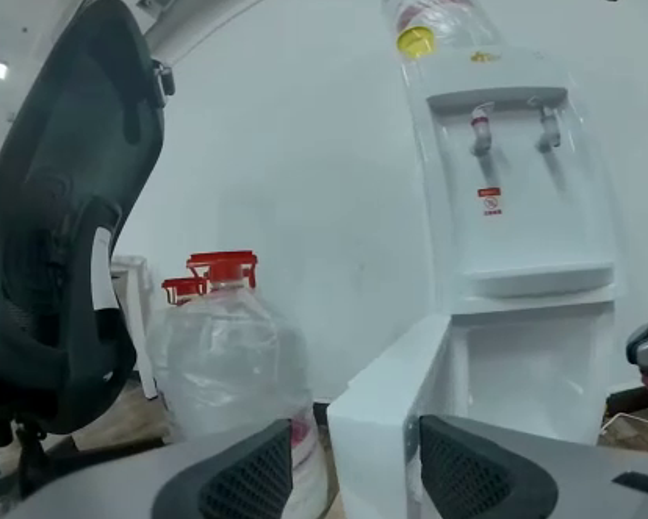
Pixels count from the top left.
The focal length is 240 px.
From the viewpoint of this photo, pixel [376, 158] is 66.6 centimeters away.
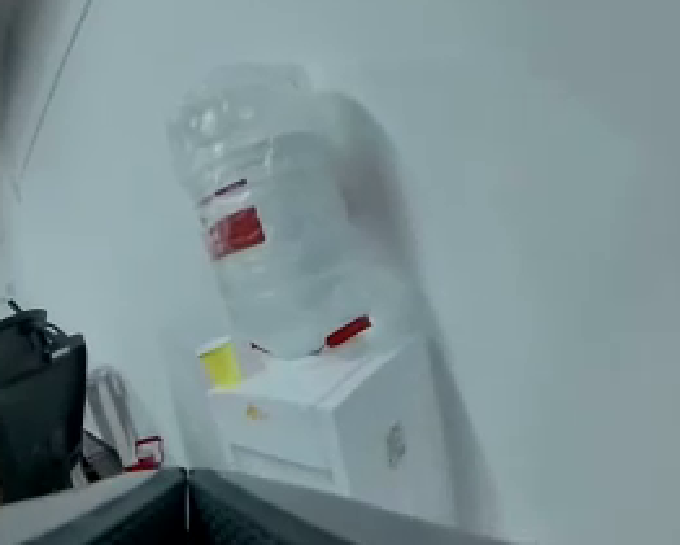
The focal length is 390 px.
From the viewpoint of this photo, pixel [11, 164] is 213.0 centimeters away.
